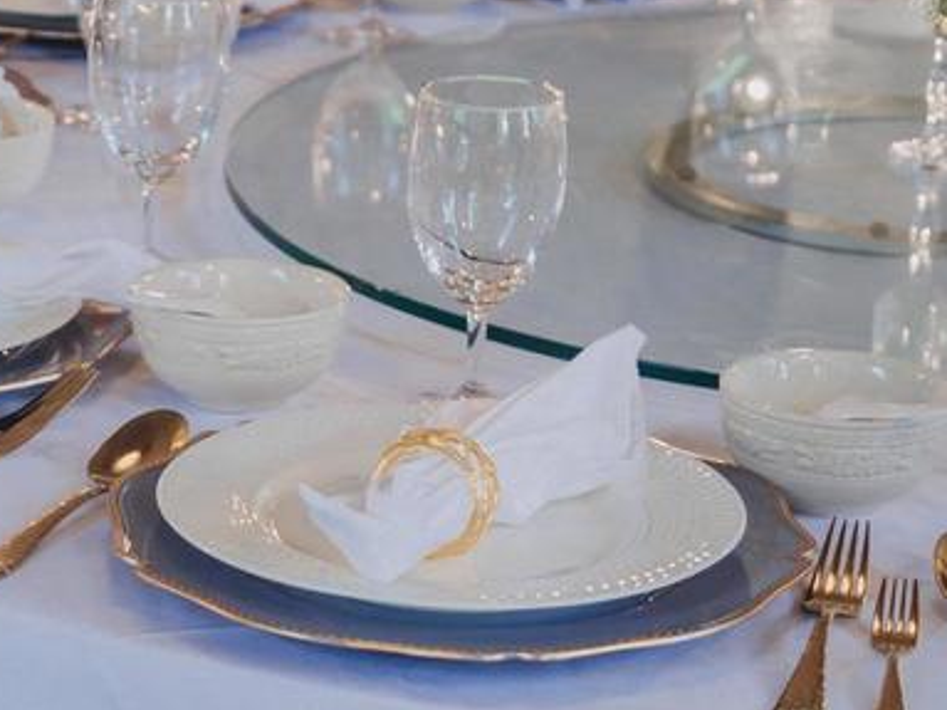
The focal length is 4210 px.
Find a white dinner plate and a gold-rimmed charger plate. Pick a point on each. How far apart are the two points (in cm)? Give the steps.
White dinner plate: at (490, 575), depth ≈ 195.1 cm
Gold-rimmed charger plate: at (488, 634), depth ≈ 189.0 cm
Offset in the image plane ≈ 3.3 cm
Depth offset = 195.1 − 189.0 = 6.1 cm
Straight-line distance = √(offset in the image plane² + depth offset²) = √(3.3² + 6.1²) = 6.9 cm
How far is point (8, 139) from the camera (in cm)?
245.5
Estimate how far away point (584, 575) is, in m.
1.939
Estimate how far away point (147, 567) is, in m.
1.948
